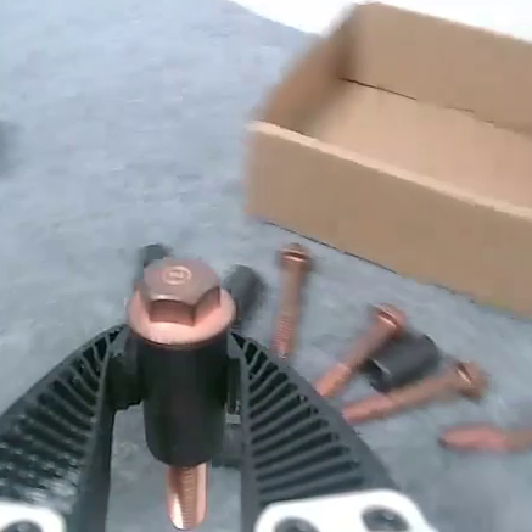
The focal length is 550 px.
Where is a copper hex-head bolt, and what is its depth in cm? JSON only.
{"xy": [465, 380], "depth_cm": 26.7}
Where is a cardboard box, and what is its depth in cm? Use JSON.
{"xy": [423, 143], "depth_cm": 39.9}
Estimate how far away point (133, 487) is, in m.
0.238
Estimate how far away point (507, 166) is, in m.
0.387
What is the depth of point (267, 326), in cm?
29.5
